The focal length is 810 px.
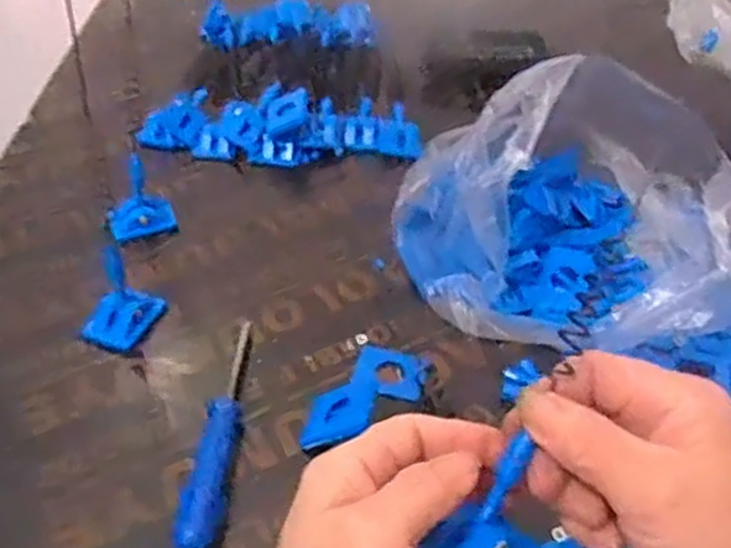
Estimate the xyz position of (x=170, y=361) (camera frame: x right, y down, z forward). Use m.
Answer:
(-0.118, 0.053, 0.489)

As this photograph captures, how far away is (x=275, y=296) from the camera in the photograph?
0.531 metres

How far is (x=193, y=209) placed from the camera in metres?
0.607

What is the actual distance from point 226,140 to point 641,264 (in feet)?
1.077

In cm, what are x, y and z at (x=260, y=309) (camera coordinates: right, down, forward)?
(-6.8, 2.3, 52.2)

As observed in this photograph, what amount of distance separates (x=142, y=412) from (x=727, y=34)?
565 mm

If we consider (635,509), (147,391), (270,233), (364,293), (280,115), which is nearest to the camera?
(635,509)

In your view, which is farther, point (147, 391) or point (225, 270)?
point (225, 270)

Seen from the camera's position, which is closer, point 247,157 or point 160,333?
point 160,333

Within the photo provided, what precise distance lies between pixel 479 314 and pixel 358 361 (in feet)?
0.259

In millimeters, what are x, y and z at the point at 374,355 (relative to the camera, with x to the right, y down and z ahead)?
(5, 48, 487)

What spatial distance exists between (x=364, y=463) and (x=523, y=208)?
0.289 metres

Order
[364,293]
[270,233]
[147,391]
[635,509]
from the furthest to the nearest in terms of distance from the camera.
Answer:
[270,233]
[364,293]
[147,391]
[635,509]

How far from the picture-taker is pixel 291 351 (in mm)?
496

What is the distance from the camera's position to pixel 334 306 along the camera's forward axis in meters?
0.523

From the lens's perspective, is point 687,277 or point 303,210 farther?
point 303,210

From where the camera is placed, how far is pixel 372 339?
0.500 metres

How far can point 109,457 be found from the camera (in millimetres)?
437

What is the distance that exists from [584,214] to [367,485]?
32.1cm

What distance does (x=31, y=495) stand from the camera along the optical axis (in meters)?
0.413

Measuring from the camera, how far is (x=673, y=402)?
312mm

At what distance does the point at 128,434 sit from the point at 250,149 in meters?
0.271

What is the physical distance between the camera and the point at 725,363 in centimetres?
45.9
